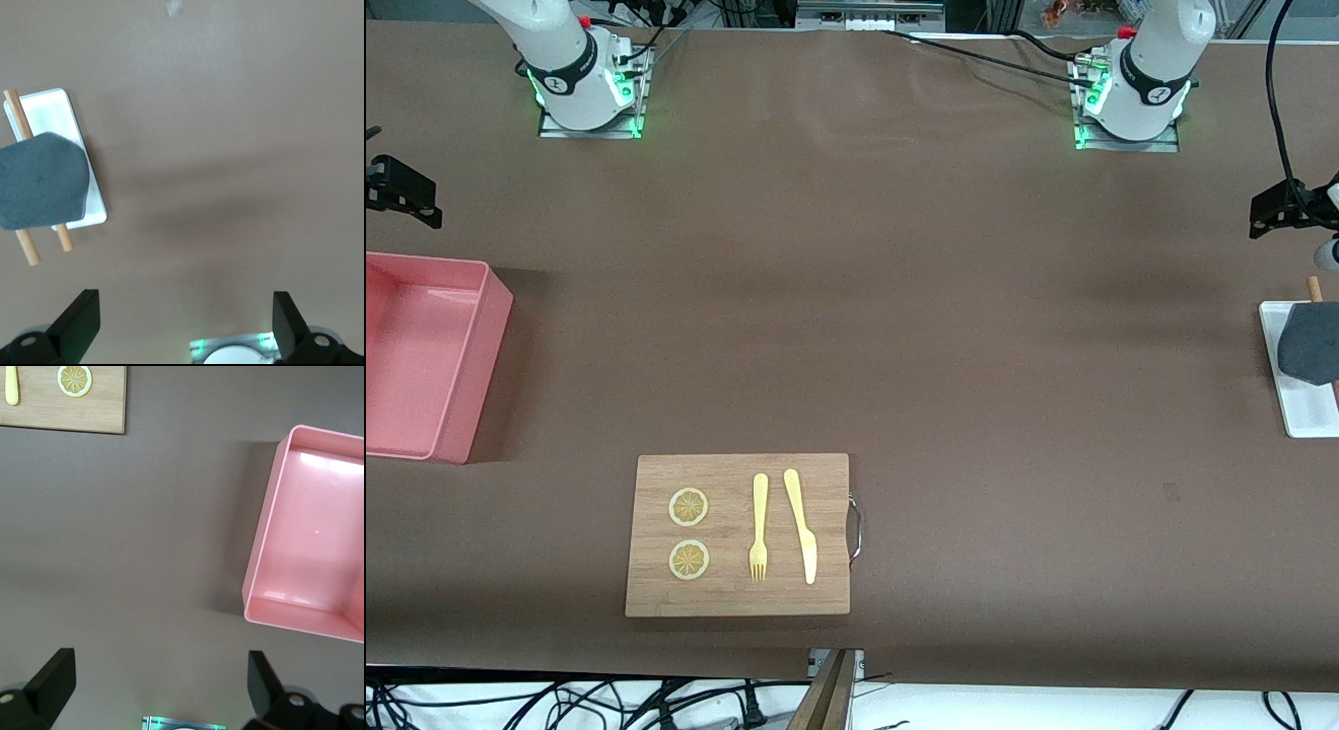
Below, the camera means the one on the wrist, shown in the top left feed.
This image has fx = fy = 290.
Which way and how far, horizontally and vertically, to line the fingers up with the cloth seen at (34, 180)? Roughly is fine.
23 centimetres to the left / 5 centimetres up
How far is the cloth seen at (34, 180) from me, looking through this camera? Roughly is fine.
40 centimetres
